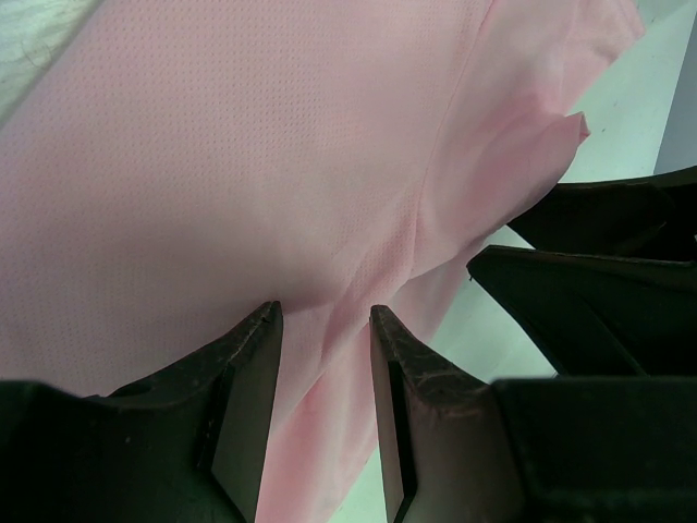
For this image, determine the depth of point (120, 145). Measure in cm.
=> 10 cm
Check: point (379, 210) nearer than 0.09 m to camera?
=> No
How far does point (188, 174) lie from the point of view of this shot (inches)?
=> 5 in
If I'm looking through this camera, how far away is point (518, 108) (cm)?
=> 21 cm
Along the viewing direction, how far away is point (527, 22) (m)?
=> 0.19 m
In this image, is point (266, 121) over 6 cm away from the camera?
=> Yes
